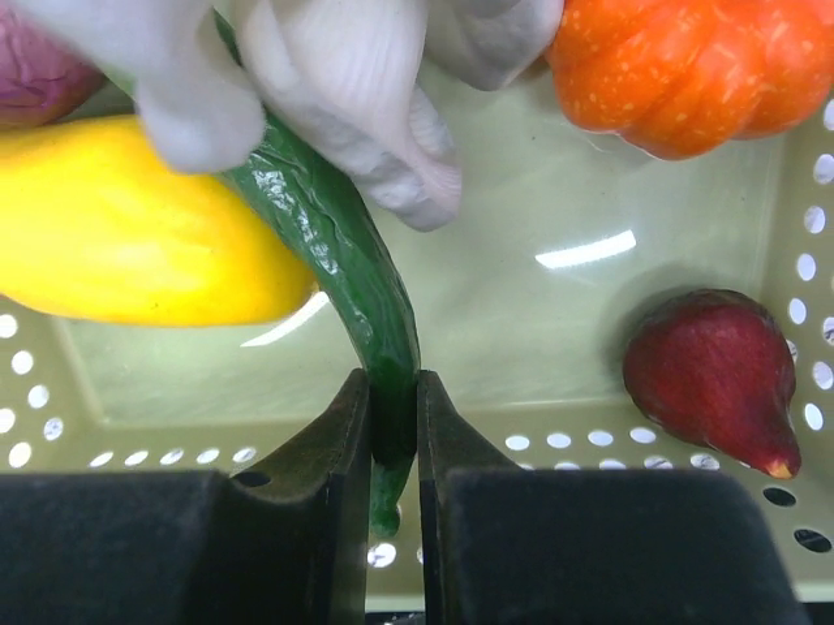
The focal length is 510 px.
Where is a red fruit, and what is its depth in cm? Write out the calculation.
Position in the image: (708, 365)
Endpoints: (698, 445), (756, 302)
Apparent size = √((756 - 698)² + (445 - 302)²) = 154 px
Actual size ≈ 4.7 cm
Distance = focal length · actual size / apparent size = 510 · 4.7 / 154 = 15.6 cm
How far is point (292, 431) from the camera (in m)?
0.208
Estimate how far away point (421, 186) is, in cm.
11.9
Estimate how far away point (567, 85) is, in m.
0.118
